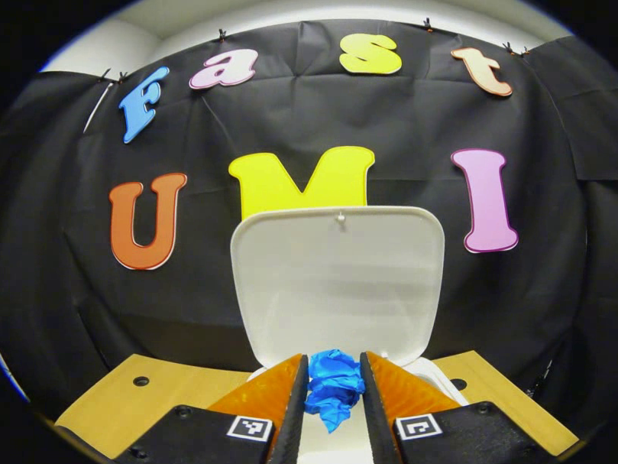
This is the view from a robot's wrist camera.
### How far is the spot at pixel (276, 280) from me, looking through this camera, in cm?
21.2 cm.

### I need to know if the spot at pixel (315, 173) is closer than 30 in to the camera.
yes

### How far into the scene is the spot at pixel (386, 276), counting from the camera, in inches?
I'd estimate 8.1 in.

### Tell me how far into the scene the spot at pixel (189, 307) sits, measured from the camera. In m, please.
The spot at pixel (189, 307) sits about 0.563 m away.

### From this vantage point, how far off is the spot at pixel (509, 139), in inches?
18.8 in from the camera.

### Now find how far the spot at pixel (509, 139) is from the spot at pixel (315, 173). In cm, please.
Somewhere around 57.7 cm.

